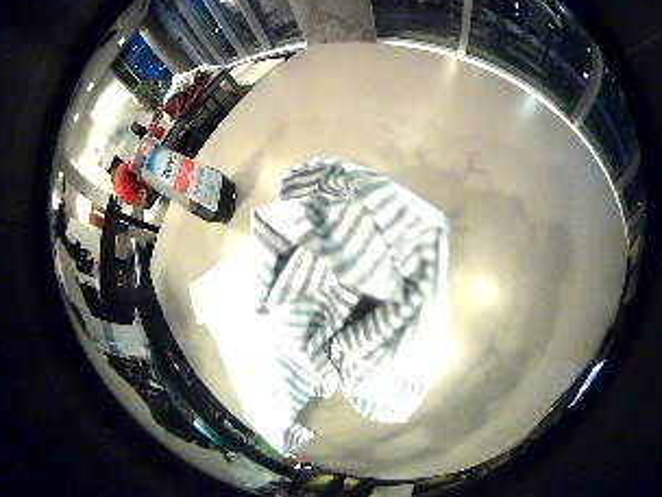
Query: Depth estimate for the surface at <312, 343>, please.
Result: 13.6 cm.
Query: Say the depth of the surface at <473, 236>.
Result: 14.3 cm.
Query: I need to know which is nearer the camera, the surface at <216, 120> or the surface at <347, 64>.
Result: The surface at <347, 64>.
